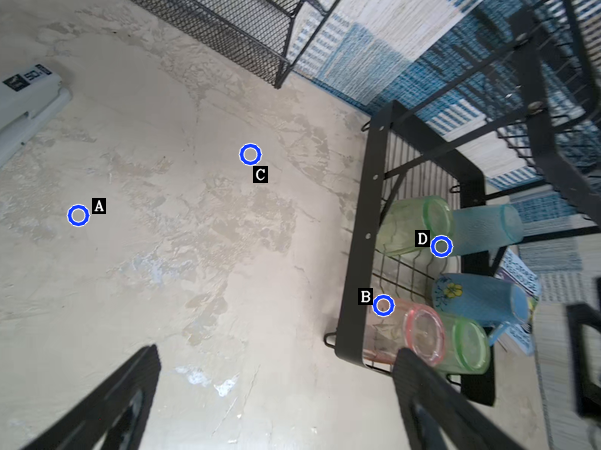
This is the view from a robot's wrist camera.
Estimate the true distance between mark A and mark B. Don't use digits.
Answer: Thirty-six centimetres.
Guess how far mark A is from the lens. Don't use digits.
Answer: Twenty-four centimetres.
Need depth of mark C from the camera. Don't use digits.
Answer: Thirty-six centimetres.
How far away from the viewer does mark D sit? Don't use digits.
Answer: Forty-eight centimetres.
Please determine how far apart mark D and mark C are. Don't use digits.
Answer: Thirty-seven centimetres.
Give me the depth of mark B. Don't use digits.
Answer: Thirty-three centimetres.
